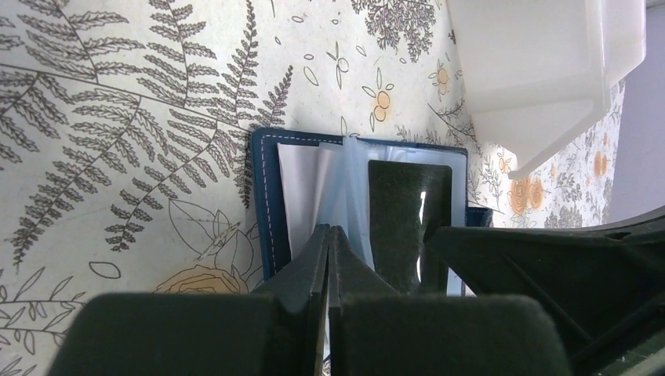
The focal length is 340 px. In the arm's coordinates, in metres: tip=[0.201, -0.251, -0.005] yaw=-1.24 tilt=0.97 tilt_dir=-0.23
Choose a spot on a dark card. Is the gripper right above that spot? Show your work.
Dark card: at (409, 186)
Going straight down, the gripper lands at: (319, 231)
Gap right in the picture ≈ 0.055 m
Gap up in the picture ≈ 0.018 m
Picture right, in the arm's axes = (cos(yaw), sin(yaw)) = (cos(-1.24), sin(-1.24)) = (0.325, -0.946)
Picture up, in the arm's axes = (-sin(yaw), cos(yaw)) = (0.946, 0.325)
Move = gap right × picture right + gap up × picture up = 0.055 × (0.325, -0.946) + 0.018 × (0.946, 0.325) = (0.035, -0.046) m
Goal = tip + move = (0.201, -0.251) + (0.035, -0.046) = (0.236, -0.297) m
Length of the move = √(0.035² + (-0.046)²) = 0.058 m
Lined up (within 0.02 m)? 0.058 ≥ 0.02, so no
